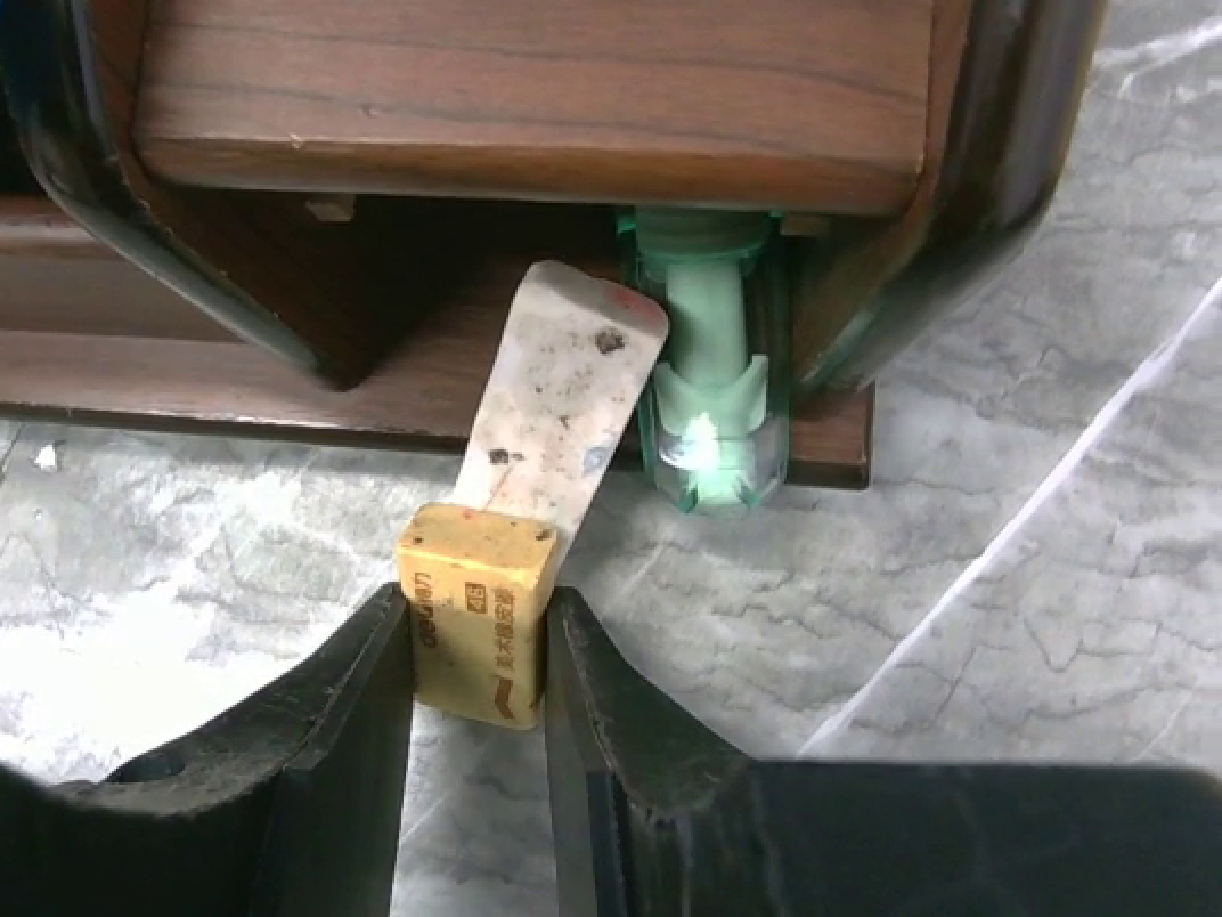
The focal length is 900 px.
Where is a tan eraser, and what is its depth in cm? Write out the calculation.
Location: (475, 569)
Endpoints: (411, 607), (540, 622)
Span in pixels = sqrt((540 - 411)^2 + (622 - 607)^2) = 130 px
Real span: about 2.0 cm
Distance from the camera = focal length * real span / span in pixels = 900 * 2.0 / 130 = 13.8 cm
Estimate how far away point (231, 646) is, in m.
0.163
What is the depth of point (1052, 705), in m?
0.144
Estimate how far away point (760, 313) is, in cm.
12.6
